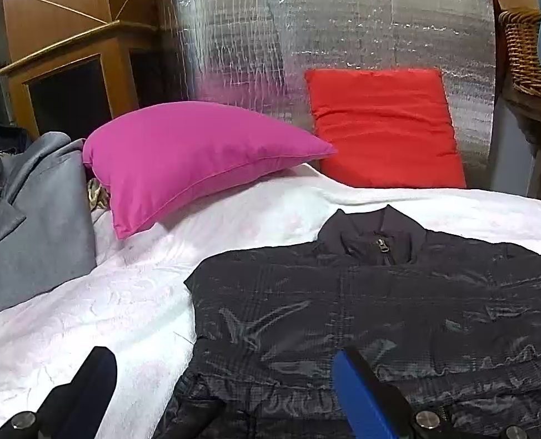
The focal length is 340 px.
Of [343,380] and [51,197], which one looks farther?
[51,197]

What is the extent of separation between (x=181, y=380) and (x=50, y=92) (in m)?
0.923

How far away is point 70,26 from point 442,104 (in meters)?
1.041

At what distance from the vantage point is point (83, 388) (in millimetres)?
74

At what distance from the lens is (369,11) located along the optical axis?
32.84 inches

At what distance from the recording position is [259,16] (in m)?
0.870

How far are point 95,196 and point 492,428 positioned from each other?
67.3cm

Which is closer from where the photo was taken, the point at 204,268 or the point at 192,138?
the point at 204,268

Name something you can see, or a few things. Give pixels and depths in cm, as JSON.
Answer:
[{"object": "white bedspread", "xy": [28, 352], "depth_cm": 33.2}, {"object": "dark jacket", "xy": [389, 352], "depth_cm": 26.6}]

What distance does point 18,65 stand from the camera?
0.717 metres

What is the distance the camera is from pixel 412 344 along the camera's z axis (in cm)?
26.8

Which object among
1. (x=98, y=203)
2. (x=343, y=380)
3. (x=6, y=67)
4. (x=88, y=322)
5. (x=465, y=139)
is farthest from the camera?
(x=465, y=139)

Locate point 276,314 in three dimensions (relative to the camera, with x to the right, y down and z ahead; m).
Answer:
(0.007, 0.090, 0.317)

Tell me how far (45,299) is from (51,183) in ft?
0.797

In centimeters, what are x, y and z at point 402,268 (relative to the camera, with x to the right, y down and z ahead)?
(16.1, 5.5, 39.0)

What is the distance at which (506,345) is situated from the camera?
249mm

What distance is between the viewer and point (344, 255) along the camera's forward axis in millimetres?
459

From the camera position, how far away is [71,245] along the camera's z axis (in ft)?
1.672
